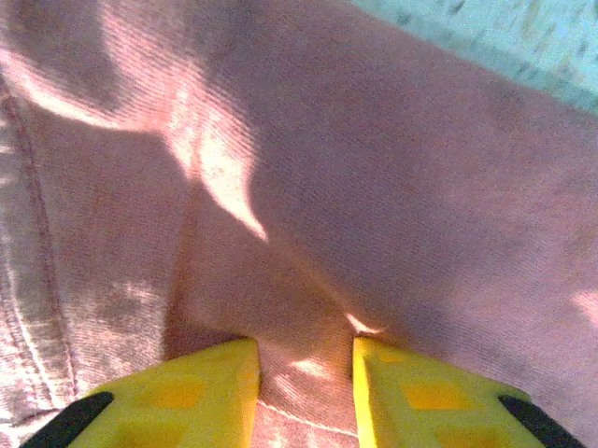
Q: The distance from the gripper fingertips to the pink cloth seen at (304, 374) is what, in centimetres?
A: Around 0.4 centimetres to the pink cloth seen at (304, 374).
